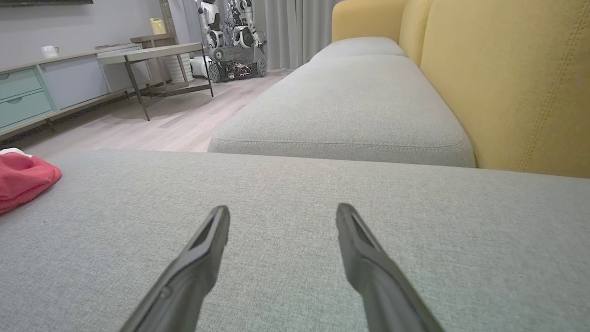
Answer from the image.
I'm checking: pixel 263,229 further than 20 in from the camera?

No.

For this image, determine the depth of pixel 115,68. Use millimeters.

2306 mm.

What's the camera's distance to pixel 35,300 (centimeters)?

18 cm.

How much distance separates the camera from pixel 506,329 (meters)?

0.14 m.

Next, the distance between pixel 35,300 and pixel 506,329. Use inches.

13 in.

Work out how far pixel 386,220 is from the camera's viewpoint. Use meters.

0.23 m.

